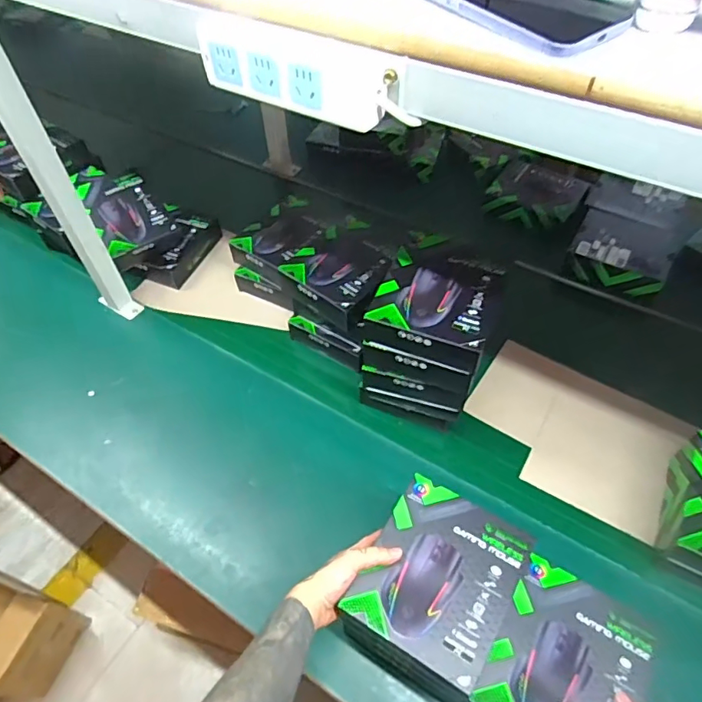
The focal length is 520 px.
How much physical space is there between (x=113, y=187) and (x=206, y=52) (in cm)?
67.3

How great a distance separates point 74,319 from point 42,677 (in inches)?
32.60

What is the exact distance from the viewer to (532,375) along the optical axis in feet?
3.103

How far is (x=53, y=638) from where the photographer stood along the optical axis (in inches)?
46.19

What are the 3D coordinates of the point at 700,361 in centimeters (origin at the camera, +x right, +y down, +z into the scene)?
(70.8, 2.3, 106.6)

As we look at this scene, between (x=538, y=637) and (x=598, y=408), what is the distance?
447 millimetres

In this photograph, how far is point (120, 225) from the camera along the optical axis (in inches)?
39.39

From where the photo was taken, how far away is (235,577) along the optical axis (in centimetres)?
73.6

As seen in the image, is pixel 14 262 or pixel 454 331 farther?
pixel 14 262

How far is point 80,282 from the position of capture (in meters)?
1.088

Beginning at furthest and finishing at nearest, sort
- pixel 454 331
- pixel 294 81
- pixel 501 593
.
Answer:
1. pixel 454 331
2. pixel 501 593
3. pixel 294 81

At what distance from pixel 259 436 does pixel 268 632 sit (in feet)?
1.234

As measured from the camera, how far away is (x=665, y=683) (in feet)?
2.173

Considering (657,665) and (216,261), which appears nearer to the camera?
(657,665)

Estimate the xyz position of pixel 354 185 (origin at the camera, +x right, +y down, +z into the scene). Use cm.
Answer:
(0.9, -40.5, 128.0)

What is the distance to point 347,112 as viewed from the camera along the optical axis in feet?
1.372

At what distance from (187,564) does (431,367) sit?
0.452 meters

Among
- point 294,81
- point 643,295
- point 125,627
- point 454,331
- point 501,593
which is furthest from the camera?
point 125,627

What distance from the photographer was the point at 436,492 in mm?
624

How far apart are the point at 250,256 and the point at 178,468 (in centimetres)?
41.0

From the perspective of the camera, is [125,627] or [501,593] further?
[125,627]

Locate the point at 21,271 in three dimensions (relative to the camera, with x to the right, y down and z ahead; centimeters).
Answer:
(-71.7, -17.3, 111.9)

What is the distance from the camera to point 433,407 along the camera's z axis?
2.624 ft
